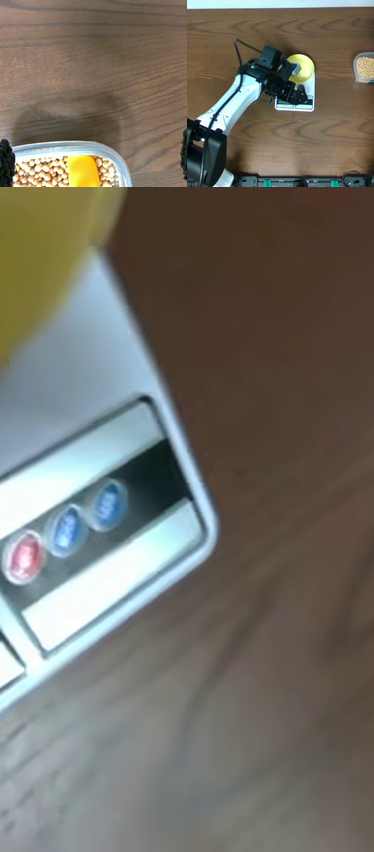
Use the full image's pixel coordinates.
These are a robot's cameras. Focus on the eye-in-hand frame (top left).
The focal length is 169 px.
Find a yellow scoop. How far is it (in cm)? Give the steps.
Pixel: (82, 170)
Opposite edges: (68, 172), (98, 170)
Apparent size = sqrt((98 - 68)^2 + (172 - 170)^2) = 30 px
Actual size ≈ 3.0 cm
Distance = focal length * actual size / apparent size = 169 * 3.0 / 30 = 16.9 cm
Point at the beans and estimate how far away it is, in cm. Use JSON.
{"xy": [42, 169], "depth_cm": 17.7}
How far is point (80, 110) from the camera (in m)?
0.229
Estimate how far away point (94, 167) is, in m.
0.173
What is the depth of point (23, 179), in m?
0.167
